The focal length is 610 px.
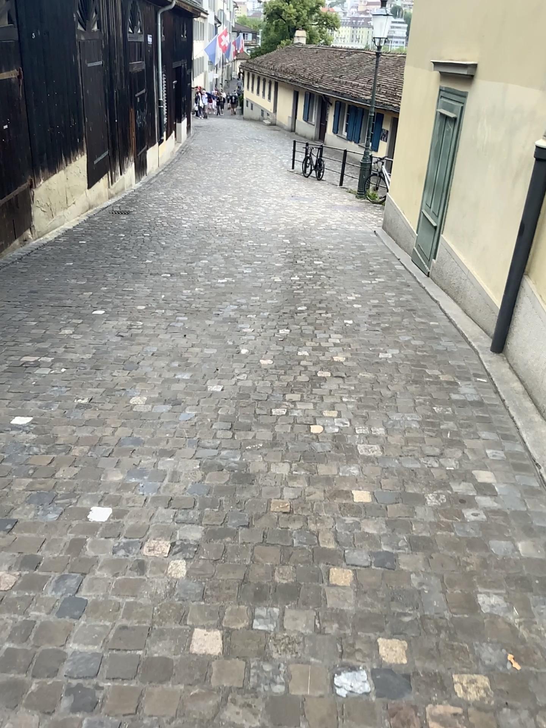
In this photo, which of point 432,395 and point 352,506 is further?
point 432,395

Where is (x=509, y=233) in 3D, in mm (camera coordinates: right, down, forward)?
(1734, -899, 4426)

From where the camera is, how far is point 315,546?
222cm

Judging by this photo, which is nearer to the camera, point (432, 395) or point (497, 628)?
point (497, 628)

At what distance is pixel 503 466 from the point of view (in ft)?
9.17

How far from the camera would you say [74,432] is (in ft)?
9.88

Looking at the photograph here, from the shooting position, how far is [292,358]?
412 centimetres

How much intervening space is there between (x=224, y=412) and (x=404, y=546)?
136cm

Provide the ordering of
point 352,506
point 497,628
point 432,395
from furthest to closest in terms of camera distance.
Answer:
1. point 432,395
2. point 352,506
3. point 497,628

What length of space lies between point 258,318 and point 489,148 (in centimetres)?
230

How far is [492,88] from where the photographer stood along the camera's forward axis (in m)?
4.84

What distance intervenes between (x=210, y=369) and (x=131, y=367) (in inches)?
20.2

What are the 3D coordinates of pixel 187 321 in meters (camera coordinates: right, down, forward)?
(-0.68, -0.28, 4.85)

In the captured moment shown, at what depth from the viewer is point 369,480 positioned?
105 inches

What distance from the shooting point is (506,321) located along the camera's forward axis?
4.23m

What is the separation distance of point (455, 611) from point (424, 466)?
0.93 m

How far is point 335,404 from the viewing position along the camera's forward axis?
345cm

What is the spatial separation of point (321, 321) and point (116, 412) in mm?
2198

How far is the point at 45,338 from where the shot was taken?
443 centimetres

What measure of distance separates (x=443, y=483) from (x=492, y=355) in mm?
1854

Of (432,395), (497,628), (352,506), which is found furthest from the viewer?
(432,395)

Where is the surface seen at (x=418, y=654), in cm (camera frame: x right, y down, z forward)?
(42, 86, 175)
